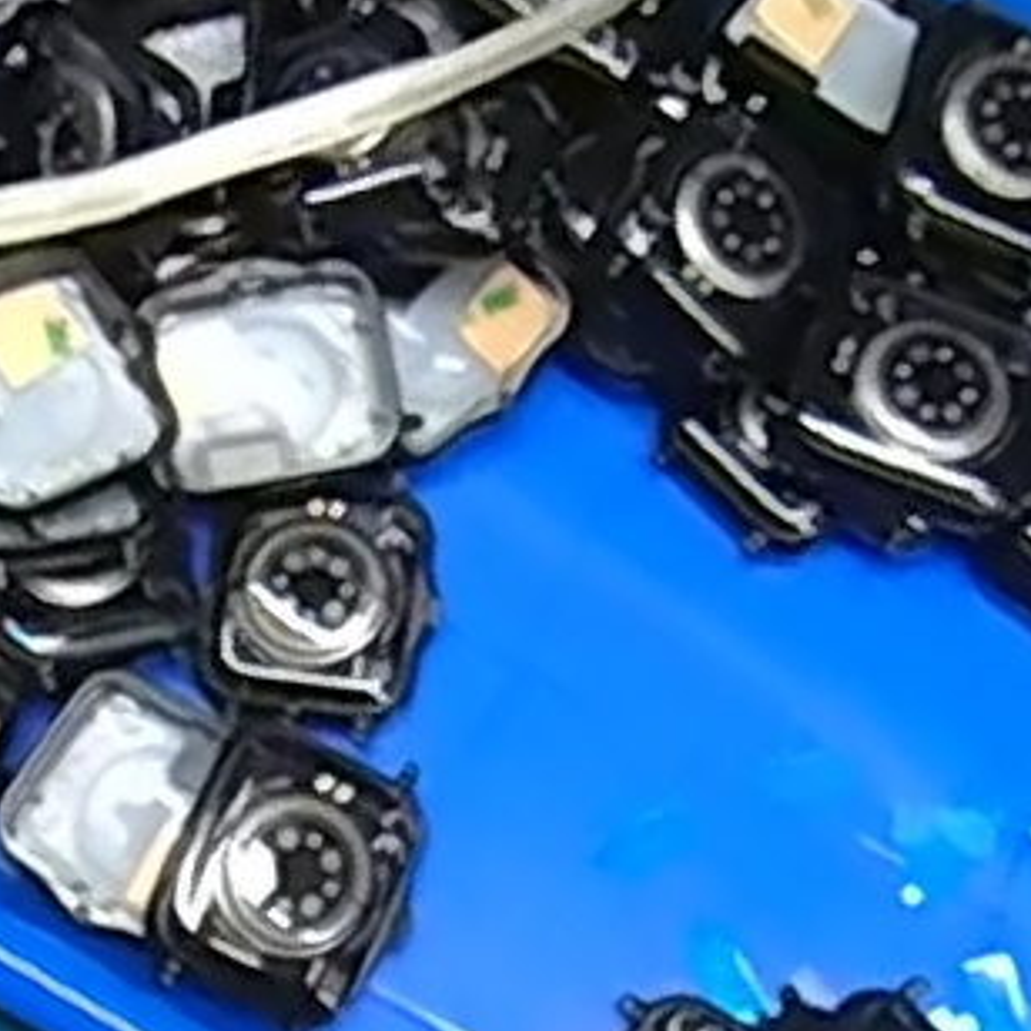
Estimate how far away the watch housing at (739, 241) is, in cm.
35.3
